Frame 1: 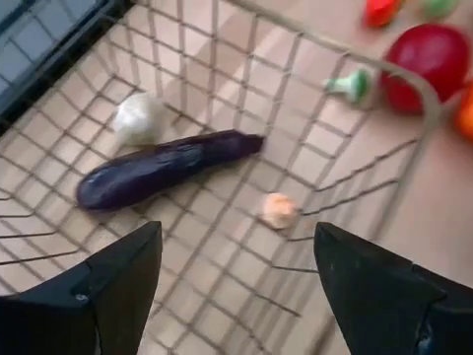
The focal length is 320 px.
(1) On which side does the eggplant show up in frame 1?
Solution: Left
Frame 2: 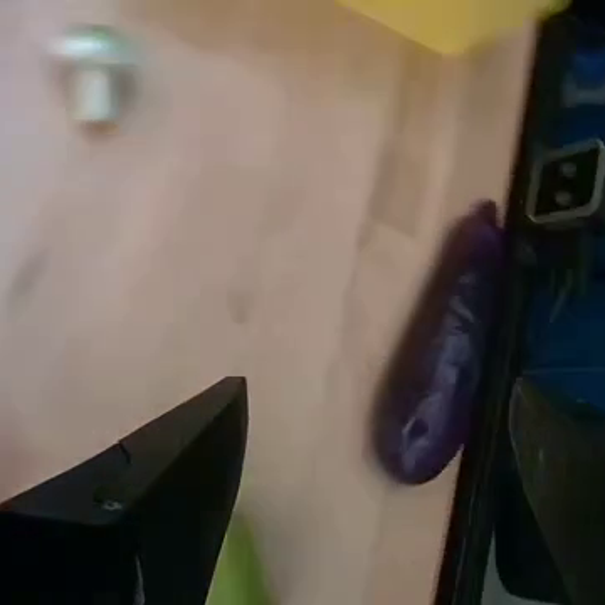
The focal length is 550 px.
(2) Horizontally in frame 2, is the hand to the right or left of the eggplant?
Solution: Left
